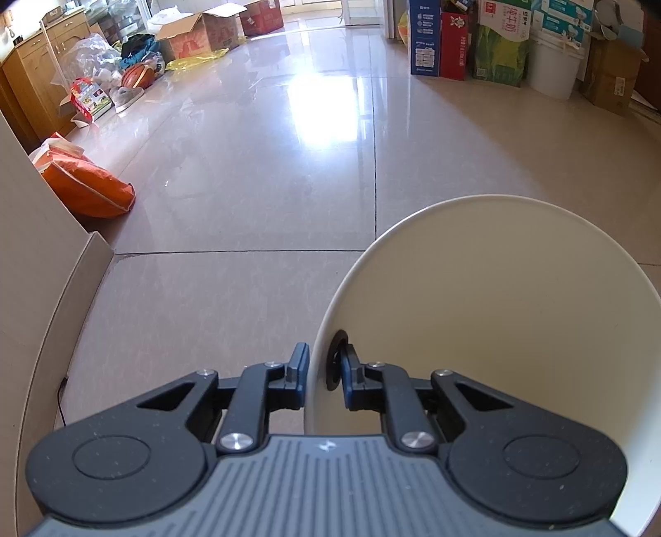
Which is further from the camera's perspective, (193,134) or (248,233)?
(193,134)

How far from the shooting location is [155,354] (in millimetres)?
260

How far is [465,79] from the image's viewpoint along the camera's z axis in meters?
0.585

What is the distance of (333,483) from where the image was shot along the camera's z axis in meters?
0.042

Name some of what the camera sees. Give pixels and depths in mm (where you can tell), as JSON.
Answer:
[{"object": "cream trash bin", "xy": [496, 310]}, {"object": "orange bag", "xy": [87, 186]}, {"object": "white bucket", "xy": [554, 66], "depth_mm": 471}, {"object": "basketball", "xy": [139, 77], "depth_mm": 806}]

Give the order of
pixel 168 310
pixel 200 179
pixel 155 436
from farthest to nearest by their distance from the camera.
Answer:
pixel 200 179
pixel 168 310
pixel 155 436

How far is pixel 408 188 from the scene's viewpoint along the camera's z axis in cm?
36.6

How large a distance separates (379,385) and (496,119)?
1.855ft

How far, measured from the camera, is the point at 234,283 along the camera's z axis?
30.4cm

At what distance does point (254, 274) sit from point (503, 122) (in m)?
0.510

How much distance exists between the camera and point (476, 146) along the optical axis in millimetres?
416

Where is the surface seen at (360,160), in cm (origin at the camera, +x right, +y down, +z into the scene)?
(0.9, -15.3, 40.4)

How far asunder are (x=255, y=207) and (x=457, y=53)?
0.583 meters

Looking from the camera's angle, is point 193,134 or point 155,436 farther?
point 193,134

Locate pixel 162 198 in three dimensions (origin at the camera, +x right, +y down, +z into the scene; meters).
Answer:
(-0.317, -0.112, 0.401)

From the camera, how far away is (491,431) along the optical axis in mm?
51

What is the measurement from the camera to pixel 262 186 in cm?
38.9

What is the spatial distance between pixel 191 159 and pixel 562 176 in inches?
25.40
